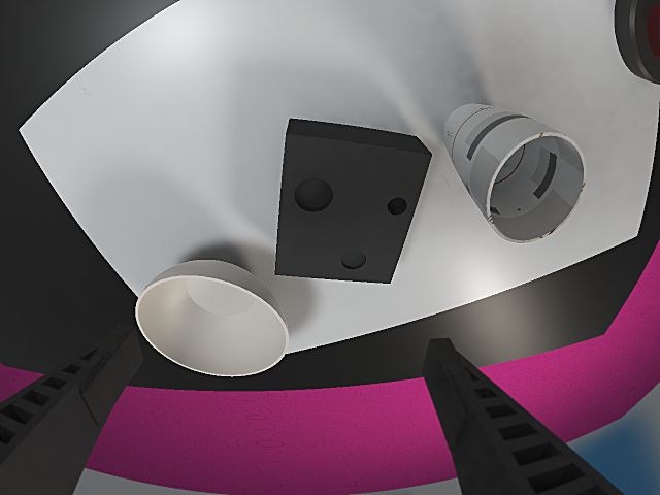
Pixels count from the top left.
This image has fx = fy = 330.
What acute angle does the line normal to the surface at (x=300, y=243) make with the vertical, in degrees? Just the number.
0
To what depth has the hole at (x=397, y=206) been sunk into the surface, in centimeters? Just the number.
0.9
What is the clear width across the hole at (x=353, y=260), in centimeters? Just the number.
1.6
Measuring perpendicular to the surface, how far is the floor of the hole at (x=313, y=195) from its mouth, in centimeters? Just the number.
0.5
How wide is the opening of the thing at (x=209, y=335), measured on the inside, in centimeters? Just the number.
11.7
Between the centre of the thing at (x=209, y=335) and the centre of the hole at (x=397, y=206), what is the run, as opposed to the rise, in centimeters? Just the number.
16.4
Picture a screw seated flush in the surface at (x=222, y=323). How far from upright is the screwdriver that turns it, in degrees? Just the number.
44
